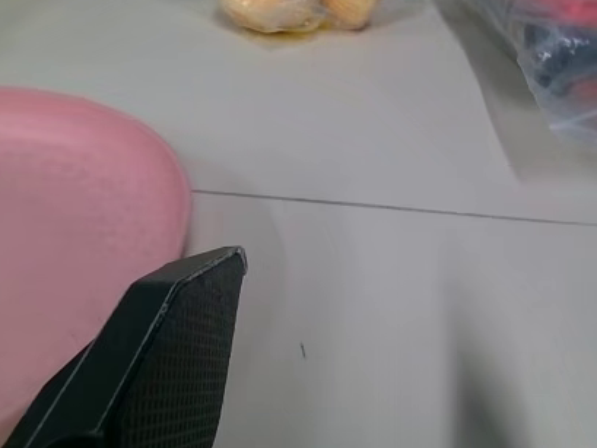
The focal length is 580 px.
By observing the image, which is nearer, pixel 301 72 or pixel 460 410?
pixel 460 410

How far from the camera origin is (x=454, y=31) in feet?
1.355

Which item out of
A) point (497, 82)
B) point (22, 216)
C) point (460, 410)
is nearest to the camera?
point (460, 410)

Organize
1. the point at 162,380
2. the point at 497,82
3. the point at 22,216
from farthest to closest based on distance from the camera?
1. the point at 497,82
2. the point at 22,216
3. the point at 162,380

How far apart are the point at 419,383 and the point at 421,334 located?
1.9cm

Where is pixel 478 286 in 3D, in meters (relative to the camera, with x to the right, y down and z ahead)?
(0.063, 0.022, 0.195)

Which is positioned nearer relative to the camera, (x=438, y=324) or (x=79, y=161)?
(x=438, y=324)

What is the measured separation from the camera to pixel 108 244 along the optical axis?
20.3 centimetres

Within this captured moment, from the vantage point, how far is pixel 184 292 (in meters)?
0.076

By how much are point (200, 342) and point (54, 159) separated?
0.189m

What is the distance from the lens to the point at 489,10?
0.379 meters

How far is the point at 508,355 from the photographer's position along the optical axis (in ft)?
0.554

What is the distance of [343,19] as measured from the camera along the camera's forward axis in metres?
0.404

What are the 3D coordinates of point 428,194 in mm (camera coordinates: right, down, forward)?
(56, -12, 243)

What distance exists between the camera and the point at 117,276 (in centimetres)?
19.1

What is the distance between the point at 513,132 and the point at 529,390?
0.547ft

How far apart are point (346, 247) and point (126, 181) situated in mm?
91

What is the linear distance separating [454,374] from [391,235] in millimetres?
69

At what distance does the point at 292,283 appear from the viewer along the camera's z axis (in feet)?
0.640

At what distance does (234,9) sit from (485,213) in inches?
9.45

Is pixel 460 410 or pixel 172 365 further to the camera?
pixel 460 410

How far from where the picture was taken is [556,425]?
0.484ft

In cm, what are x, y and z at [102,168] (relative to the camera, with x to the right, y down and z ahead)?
(-7.8, -2.2, 24.0)
